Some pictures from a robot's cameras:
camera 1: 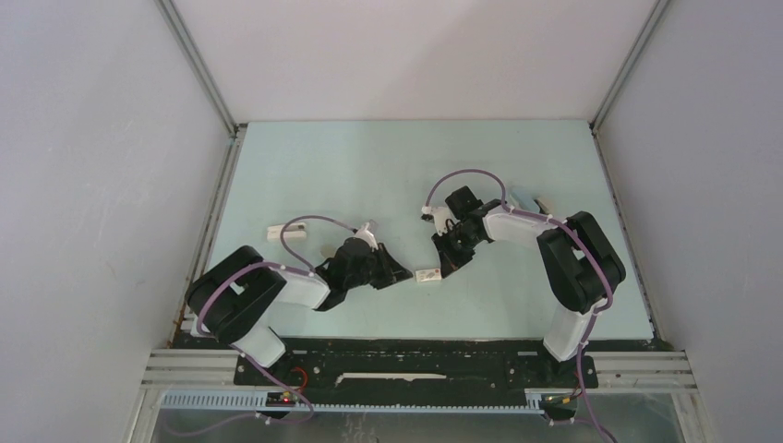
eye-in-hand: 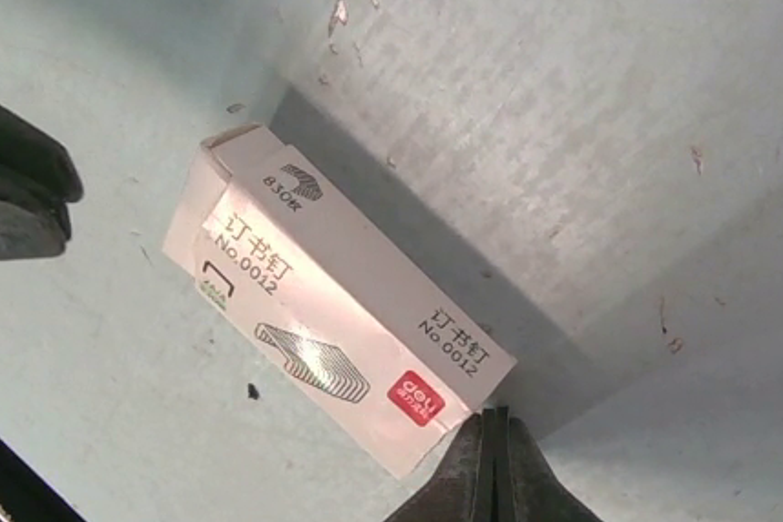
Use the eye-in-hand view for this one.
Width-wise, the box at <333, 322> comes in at 3.0 centimeters.
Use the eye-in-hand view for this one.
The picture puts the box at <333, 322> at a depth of 13.0 centimeters.
